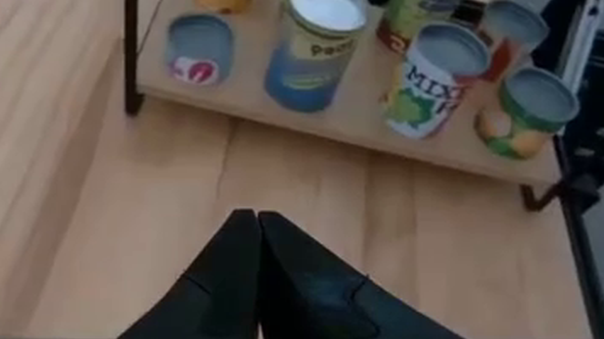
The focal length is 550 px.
Measured in 3D, the distance from the shelf at pixel (365,121) to the cans at pixel (316,39) is 0.11 m.
The shelf at pixel (365,121) lies at roughly 0.52 m from the camera.
Of the cans at pixel (316,39) and the point at (508,170), the one with the larger depth is the point at (508,170).
As for the point at (452,75) and the point at (564,248), the farther away is the point at (564,248).
By my estimate, the point at (46,131) is 0.47 m from the camera.
